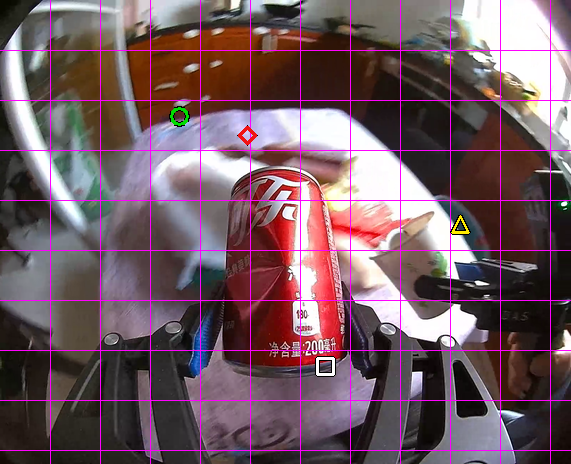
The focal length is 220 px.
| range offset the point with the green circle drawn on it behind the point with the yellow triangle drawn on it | 639 mm |
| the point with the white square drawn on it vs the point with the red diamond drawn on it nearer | The point with the white square drawn on it |
